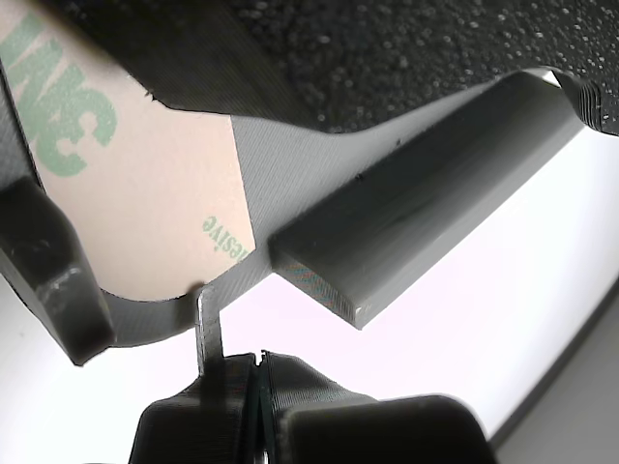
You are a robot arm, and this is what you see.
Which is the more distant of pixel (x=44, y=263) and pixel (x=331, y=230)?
pixel (x=331, y=230)

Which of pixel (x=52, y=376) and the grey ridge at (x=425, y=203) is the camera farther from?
pixel (x=52, y=376)

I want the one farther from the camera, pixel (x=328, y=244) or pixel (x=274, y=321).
pixel (x=274, y=321)

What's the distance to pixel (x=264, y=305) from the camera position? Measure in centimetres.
20.8 centimetres

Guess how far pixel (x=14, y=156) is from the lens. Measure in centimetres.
7.4 centimetres

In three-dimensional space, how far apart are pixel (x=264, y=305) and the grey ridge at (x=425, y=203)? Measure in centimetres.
9.4 centimetres

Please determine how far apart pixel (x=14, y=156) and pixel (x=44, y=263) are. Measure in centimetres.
2.0 centimetres

